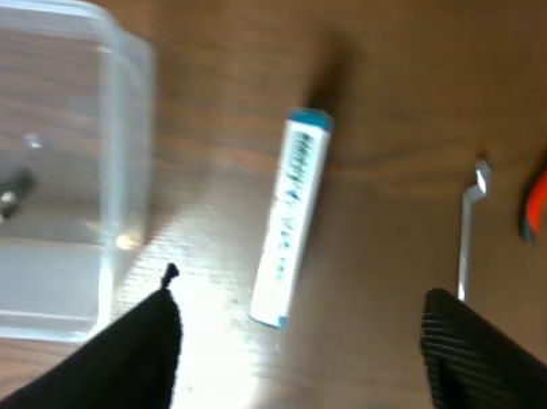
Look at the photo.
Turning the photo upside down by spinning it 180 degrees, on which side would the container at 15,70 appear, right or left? Right.
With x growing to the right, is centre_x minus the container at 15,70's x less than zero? No.
